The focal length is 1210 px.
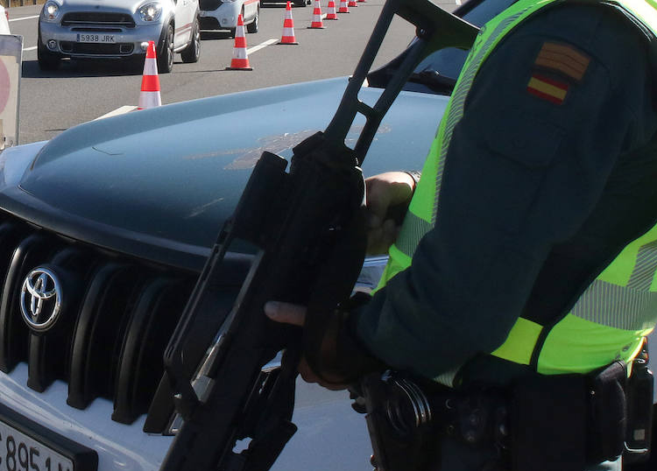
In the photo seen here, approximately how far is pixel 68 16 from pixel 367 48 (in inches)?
602

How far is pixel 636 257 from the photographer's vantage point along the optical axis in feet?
5.78

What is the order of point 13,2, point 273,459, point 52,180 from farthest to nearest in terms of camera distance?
point 13,2
point 52,180
point 273,459

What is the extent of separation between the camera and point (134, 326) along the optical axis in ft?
8.53

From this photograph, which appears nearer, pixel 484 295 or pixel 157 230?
pixel 484 295

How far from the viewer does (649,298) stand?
181 cm

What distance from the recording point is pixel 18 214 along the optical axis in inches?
118

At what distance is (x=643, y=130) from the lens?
65.6 inches

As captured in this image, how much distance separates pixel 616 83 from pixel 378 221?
54cm

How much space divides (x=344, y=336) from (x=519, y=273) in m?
0.33

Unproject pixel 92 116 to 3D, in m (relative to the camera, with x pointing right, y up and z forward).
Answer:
(-2.42, 1.21, 12.28)

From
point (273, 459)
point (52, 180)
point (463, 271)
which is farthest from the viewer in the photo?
point (52, 180)

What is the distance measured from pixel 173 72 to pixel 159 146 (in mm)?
14504

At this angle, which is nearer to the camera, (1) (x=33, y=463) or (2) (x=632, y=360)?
(2) (x=632, y=360)

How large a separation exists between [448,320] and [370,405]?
240 millimetres

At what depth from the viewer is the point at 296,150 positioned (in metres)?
1.93

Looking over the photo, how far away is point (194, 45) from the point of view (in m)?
18.8

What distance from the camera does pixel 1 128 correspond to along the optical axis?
7695 mm

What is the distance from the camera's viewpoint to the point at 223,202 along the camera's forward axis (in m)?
2.71

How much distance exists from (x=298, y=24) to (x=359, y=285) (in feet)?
88.6

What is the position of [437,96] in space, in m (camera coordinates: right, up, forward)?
(0.32, 0.41, 3.52)

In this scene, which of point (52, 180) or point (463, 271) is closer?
point (463, 271)

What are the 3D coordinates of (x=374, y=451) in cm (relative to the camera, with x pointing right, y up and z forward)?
(7, -33, 188)
